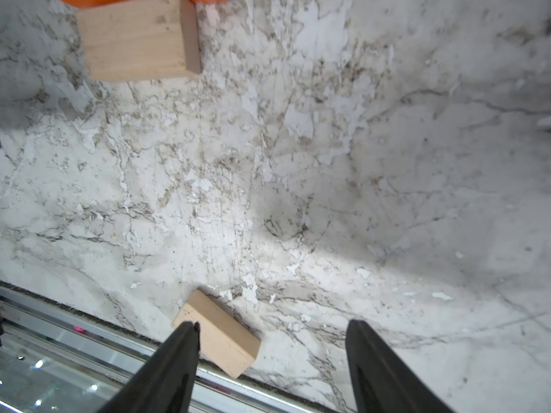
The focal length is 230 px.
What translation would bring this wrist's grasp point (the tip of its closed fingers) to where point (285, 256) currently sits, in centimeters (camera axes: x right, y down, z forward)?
(0.9, -2.2, 4.4)

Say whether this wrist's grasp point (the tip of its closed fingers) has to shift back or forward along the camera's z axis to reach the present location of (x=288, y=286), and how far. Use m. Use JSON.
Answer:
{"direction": "forward", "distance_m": 0.050}

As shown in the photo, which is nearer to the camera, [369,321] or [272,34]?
[272,34]

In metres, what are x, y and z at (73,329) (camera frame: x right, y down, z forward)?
(-0.192, 0.109, 0.212)

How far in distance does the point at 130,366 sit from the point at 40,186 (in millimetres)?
161

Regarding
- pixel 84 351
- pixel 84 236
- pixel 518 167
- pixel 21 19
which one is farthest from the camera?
pixel 84 351

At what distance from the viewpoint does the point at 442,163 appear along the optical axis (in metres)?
0.11

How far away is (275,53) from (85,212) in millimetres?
168

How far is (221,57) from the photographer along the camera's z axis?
0.11 m

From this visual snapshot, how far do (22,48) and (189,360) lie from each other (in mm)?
199

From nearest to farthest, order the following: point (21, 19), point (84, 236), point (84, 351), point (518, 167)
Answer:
point (518, 167) → point (21, 19) → point (84, 236) → point (84, 351)

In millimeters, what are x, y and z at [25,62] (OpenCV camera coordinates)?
(-159, -85, 140)

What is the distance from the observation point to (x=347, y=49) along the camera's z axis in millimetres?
102

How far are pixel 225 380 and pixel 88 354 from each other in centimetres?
14.9

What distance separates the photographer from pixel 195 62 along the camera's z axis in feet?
0.37

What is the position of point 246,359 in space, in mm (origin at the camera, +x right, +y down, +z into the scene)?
(-20, 94, 153)

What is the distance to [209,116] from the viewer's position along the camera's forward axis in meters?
0.12

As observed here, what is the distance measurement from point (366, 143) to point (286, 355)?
0.14 meters

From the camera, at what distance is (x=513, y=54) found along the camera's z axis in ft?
0.30

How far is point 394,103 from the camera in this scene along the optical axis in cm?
10.4

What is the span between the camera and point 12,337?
0.24 metres

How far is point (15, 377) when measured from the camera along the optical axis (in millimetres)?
261

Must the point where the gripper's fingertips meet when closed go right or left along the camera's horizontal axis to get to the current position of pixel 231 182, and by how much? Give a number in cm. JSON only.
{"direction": "left", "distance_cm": 2.2}

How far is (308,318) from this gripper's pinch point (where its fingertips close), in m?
0.06

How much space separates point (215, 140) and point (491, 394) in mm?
205

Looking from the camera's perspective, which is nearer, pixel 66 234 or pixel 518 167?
pixel 518 167

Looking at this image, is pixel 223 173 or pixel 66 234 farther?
pixel 66 234
